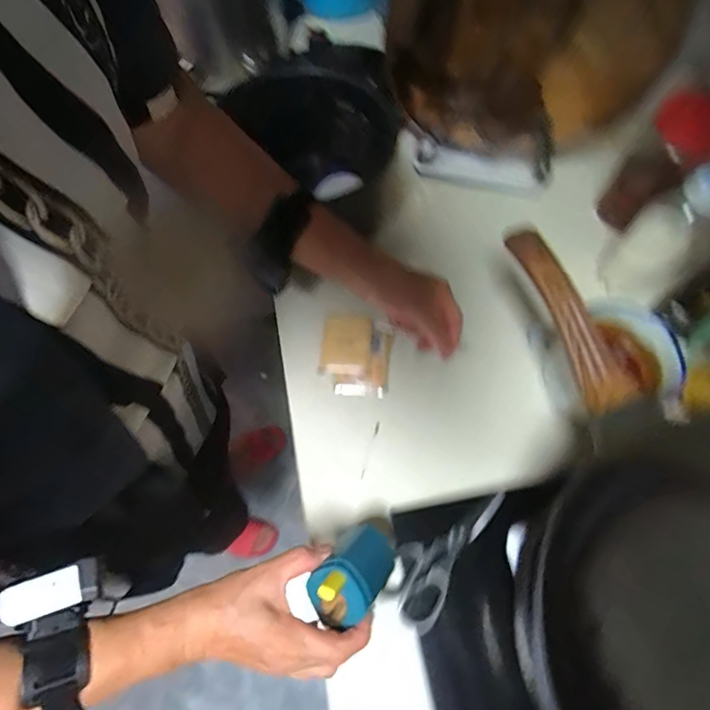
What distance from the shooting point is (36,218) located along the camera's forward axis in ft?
0.647

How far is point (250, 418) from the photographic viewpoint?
1.337 metres

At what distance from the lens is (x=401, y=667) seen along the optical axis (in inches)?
17.13

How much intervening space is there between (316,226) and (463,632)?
491 mm

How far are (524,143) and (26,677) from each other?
83.2 centimetres

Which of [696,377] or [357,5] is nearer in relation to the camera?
[696,377]

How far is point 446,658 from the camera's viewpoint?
508mm

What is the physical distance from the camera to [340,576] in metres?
0.350

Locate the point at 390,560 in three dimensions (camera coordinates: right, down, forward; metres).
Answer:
(0.038, 0.221, 0.469)

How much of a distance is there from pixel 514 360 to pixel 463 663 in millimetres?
365

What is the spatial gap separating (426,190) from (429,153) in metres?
0.060

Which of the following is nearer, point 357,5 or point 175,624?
point 175,624

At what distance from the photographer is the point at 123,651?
30.7cm

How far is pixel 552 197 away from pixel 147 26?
0.589 metres

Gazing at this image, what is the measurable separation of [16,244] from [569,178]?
28.37 inches

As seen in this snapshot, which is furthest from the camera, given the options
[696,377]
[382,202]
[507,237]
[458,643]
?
[382,202]

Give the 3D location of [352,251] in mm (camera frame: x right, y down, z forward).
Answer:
(-2, -104, 439)

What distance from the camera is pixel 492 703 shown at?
1.557ft

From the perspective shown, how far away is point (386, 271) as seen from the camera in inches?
17.15

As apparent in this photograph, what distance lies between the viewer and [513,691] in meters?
0.472

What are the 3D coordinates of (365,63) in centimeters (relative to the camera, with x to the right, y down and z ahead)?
(2.0, -55.5, 83.7)

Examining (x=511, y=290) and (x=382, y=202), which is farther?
(x=382, y=202)

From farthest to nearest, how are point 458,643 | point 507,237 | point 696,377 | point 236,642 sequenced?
point 696,377
point 458,643
point 507,237
point 236,642
